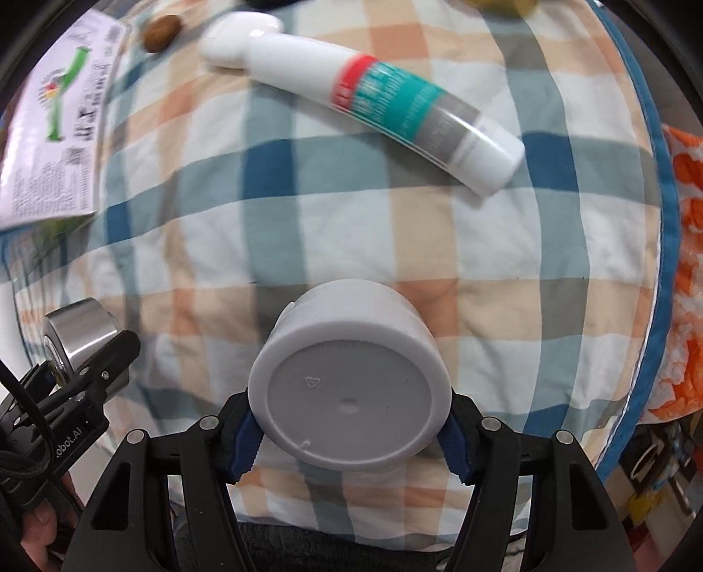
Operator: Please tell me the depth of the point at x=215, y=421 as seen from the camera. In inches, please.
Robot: 3.0
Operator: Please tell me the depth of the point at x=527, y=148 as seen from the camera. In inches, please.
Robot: 3.9
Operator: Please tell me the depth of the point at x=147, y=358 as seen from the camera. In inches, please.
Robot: 6.6
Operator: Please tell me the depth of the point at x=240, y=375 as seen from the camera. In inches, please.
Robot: 6.0
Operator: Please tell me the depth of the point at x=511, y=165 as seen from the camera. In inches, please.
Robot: 3.5
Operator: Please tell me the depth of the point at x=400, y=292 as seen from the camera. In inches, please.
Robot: 5.0
